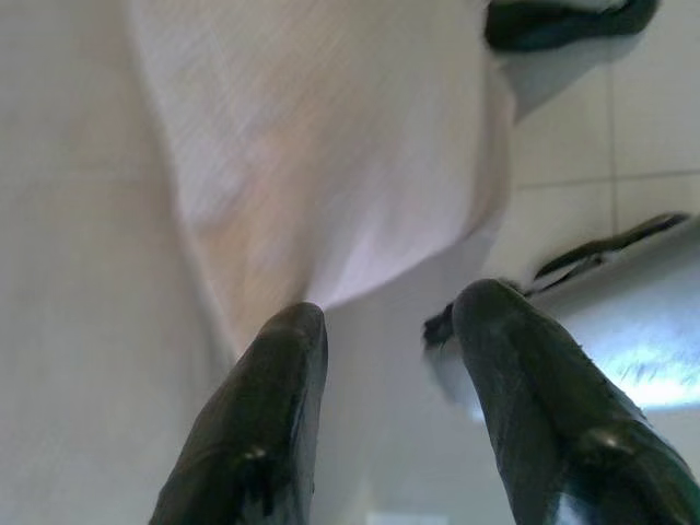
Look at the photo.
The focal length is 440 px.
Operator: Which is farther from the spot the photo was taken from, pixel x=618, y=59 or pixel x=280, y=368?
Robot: Comparing pixel x=618, y=59 with pixel x=280, y=368, the object at greater depth is pixel x=618, y=59.
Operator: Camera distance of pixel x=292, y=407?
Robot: The photo places pixel x=292, y=407 at a depth of 6.3 cm.
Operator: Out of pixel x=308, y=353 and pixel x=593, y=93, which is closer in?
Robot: Out of pixel x=308, y=353 and pixel x=593, y=93, closest to the camera is pixel x=308, y=353.
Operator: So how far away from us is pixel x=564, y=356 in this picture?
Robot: Pixel x=564, y=356 appears at a camera distance of 6.6 cm.
